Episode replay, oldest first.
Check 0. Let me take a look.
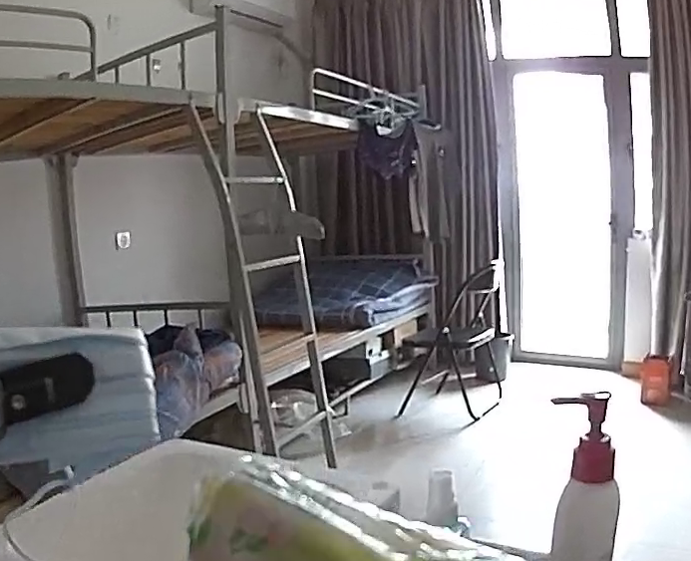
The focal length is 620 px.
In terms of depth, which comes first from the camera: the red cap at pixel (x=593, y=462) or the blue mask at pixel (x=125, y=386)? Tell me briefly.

The blue mask, by the look of it.

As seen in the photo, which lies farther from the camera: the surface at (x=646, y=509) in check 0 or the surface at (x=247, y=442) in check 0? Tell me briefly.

I think the surface at (x=247, y=442) in check 0.

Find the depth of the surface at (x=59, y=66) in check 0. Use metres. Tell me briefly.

I'd estimate 2.63 metres.

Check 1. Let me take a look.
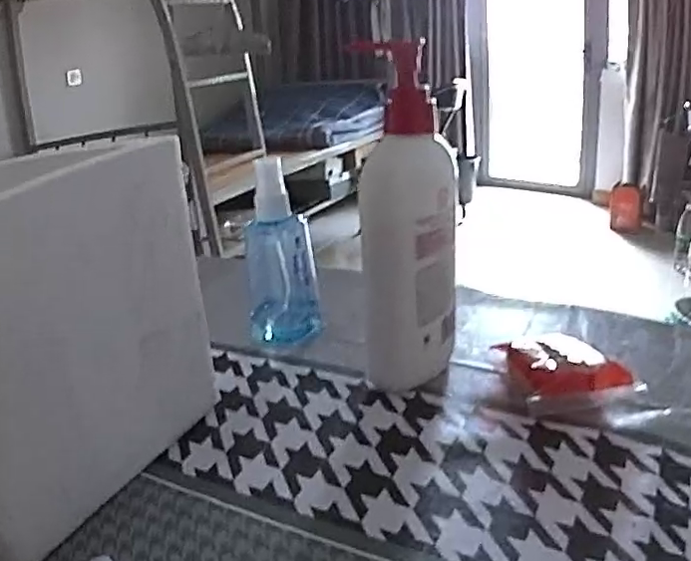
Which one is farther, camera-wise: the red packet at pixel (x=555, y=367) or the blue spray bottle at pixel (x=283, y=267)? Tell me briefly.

My answer is the blue spray bottle.

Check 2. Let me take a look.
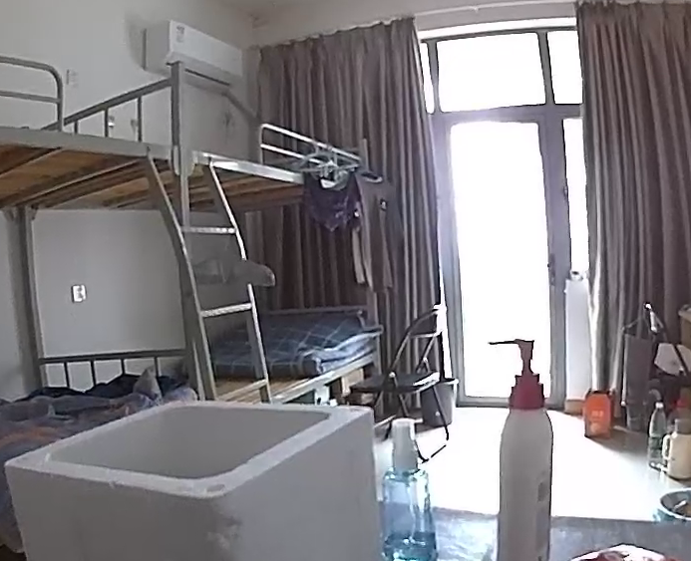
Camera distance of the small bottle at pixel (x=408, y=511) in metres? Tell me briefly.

Close to 0.48 metres.

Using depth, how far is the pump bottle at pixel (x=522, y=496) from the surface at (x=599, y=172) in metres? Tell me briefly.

My estimate is 3.60 metres.

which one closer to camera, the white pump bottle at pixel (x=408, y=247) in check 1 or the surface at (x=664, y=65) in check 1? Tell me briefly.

The white pump bottle at pixel (x=408, y=247) in check 1, it seems.

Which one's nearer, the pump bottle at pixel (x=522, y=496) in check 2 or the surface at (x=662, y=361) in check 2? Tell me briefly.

That would be the pump bottle at pixel (x=522, y=496) in check 2.

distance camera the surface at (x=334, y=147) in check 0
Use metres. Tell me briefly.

Close to 3.70 metres.

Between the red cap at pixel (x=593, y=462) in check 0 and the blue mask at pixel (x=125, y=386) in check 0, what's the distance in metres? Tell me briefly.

Straight line: 0.26 metres.

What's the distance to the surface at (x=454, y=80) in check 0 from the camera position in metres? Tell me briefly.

The camera is 3.85 metres from the surface at (x=454, y=80) in check 0.

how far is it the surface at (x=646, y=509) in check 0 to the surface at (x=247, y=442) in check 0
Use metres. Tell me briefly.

That's roughly 1.55 metres.

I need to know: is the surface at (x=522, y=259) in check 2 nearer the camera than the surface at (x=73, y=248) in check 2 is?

no

